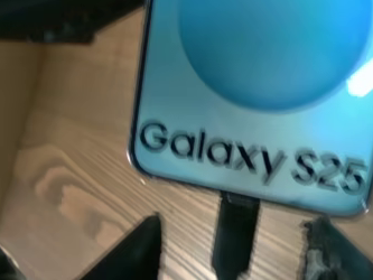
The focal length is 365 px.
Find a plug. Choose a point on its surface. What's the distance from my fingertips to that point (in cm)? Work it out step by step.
Where the fingertips would meet: pixel (236, 233), depth ~ 9.5 cm
Plug: pixel (235, 228), depth ~ 10.9 cm
Ahead = object depth - fingertip depth = 10.9 - 9.5 = 1.4 cm
Right of the fingertips ~ 0.0 cm
Down from the fingertips ~ 0.4 cm
Straight-line distance = sqrt(ahead**2 + right**2 + down**2) = sqrt(1.4**2 + 0.0**2 + 0.4**2) = 1.5 cm
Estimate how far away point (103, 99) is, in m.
0.605
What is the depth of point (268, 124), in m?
0.097
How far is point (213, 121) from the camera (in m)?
0.101
